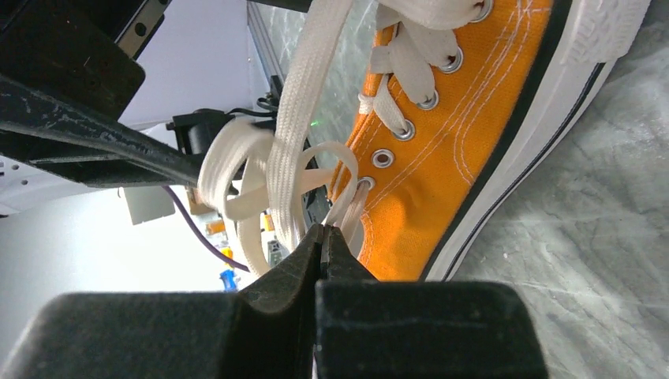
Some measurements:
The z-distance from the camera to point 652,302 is 0.105m.
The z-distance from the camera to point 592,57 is 0.089m.
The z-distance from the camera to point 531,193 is 0.138m.
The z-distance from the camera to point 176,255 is 2.017m.
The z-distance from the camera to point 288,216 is 0.129m.
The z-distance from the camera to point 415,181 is 0.145m.
